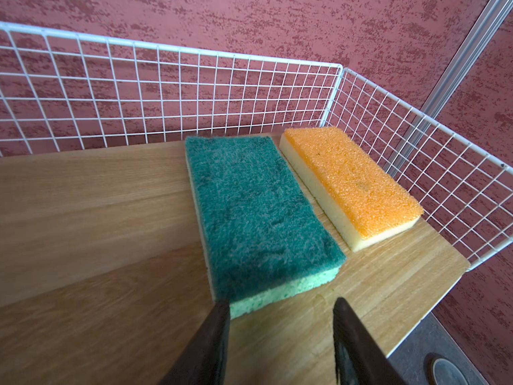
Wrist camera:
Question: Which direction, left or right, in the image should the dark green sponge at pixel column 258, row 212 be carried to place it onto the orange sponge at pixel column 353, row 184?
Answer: right

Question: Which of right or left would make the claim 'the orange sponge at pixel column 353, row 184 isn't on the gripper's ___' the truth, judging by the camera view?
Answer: left

